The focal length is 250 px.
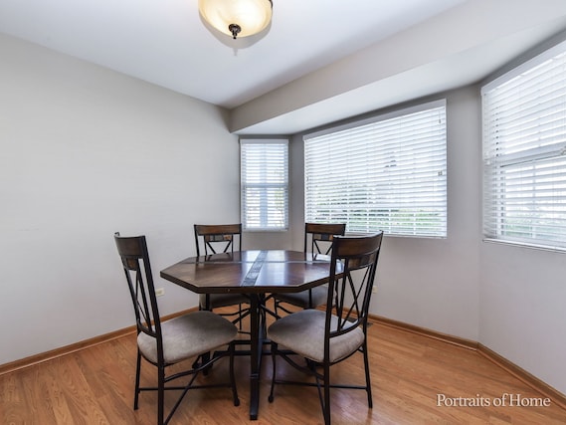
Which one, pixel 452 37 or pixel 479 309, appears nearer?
pixel 452 37

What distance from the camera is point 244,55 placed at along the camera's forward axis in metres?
2.17

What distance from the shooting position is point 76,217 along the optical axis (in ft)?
7.26

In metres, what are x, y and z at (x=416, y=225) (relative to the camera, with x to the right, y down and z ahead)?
(1.30, 0.12, 2.42)

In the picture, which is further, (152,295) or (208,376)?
(208,376)

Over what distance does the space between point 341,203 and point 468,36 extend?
1824 millimetres

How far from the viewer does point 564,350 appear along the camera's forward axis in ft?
4.94

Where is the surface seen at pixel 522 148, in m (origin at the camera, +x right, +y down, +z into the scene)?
(1.71, -0.45, 1.77)

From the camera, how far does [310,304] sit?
2.05m

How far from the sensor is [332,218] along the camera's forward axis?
3.13 metres

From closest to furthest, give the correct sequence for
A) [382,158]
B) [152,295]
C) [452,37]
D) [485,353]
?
[152,295]
[452,37]
[485,353]
[382,158]

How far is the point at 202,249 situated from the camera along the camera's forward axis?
3101 millimetres

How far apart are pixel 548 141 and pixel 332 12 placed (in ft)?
5.40

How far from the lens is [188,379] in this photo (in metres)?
1.81

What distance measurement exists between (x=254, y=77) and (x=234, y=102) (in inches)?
27.1

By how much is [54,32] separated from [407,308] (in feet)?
12.4

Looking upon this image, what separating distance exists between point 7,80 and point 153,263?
1858mm

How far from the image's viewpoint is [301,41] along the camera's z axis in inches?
77.7

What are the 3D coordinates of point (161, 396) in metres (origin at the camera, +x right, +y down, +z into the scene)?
(-0.64, 0.97, 1.33)

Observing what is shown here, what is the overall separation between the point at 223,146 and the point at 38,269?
2190 mm

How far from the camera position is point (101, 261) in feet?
7.70

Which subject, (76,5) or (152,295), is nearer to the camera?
(152,295)

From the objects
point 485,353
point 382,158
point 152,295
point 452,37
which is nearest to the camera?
point 152,295
